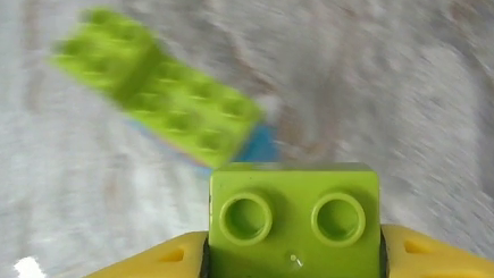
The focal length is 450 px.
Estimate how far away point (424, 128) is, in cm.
27.9
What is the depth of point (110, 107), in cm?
30.5
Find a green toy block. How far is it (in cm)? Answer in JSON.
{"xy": [294, 232], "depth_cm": 8.0}
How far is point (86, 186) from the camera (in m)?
0.28
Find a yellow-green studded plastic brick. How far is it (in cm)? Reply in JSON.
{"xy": [201, 116], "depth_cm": 18.0}
